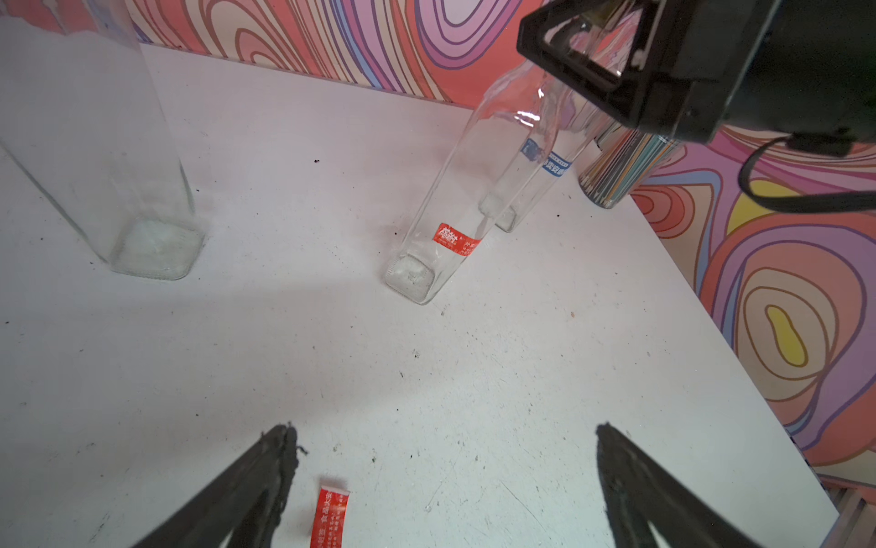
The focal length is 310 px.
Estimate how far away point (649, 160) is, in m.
0.483
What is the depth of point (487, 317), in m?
0.346
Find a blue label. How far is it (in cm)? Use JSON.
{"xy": [561, 164], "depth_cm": 33.5}
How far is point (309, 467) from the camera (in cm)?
22.1
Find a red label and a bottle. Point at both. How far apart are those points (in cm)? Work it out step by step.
Red label: at (451, 238), depth ≈ 26.6 cm
Bottle: at (506, 141), depth ≈ 20.4 cm
Difference in the image plane ≈ 6.4 cm
Depth difference = 26.6 - 20.4 = 6.2 cm
Distance = √(difference in the image plane² + depth difference²) = √(6.4² + 6.2²) = 8.9 cm
